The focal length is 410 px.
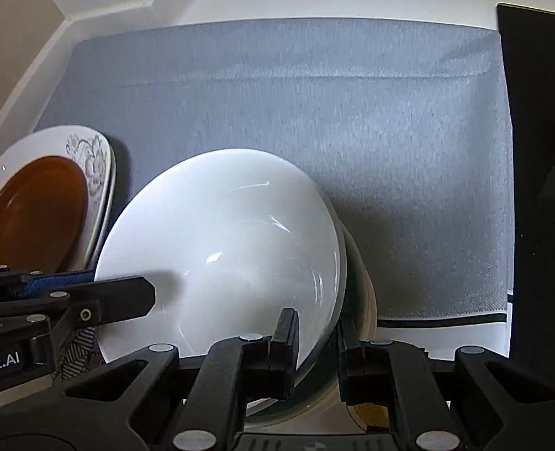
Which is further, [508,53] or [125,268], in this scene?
[508,53]

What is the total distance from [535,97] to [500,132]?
7.2 centimetres

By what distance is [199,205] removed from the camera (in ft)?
0.571

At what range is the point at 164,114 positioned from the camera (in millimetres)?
375

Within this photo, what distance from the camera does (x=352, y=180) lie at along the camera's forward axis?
29.2cm

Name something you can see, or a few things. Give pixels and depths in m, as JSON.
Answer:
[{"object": "white bowl", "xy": [232, 242], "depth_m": 0.173}, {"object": "white flowered plate", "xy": [92, 163], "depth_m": 0.346}, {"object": "brown plate", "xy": [33, 218], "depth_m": 0.356}]

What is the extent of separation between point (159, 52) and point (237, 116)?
152 mm

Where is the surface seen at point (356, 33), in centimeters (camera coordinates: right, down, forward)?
(7.1, -18.0, 35.2)

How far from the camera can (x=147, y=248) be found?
17.9cm

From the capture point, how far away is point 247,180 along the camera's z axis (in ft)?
0.543

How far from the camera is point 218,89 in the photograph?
36.9cm

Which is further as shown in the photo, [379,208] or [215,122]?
[215,122]

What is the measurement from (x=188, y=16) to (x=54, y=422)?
49.5 centimetres

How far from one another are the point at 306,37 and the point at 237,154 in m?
0.254

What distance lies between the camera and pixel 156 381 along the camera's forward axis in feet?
0.247

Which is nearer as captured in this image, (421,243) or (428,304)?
(428,304)

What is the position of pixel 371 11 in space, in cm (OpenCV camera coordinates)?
(9.2, -21.7, 37.0)

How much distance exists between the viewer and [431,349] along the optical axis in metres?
0.219
